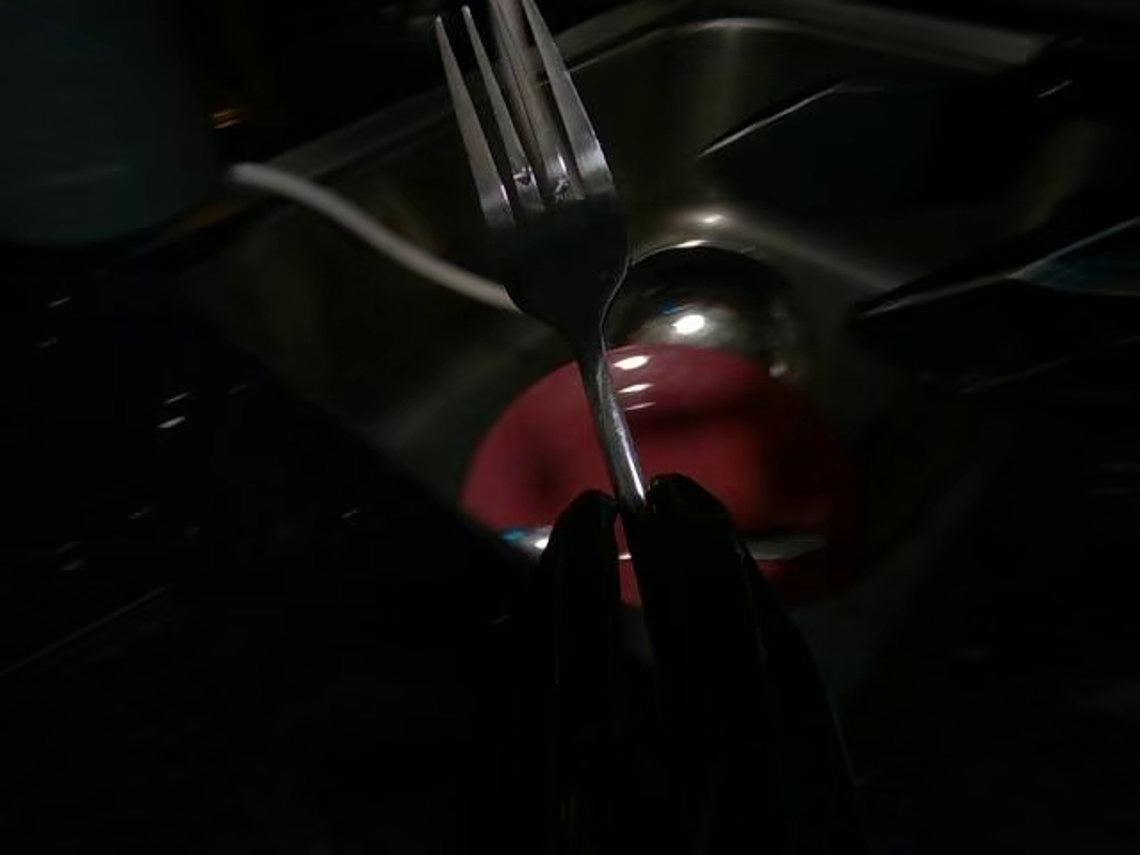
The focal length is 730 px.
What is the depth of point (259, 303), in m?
0.396
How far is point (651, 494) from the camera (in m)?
0.102
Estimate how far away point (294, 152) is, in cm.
42.2
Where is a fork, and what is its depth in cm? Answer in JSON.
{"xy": [544, 182], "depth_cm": 12.7}
